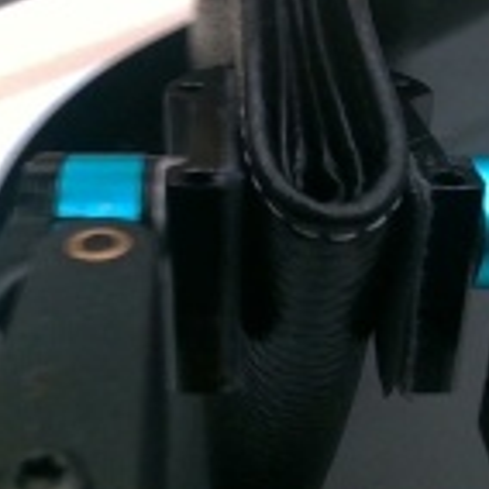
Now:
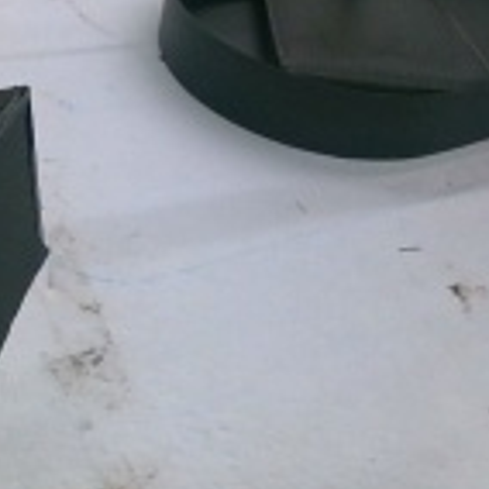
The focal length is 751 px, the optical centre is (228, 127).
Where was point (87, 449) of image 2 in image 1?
out of view
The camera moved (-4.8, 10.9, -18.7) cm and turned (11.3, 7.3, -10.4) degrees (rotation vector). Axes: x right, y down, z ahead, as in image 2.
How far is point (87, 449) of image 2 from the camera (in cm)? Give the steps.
Same point in image 1: out of view, so can't triangulate
Estimated depth ≈ 17.3 cm
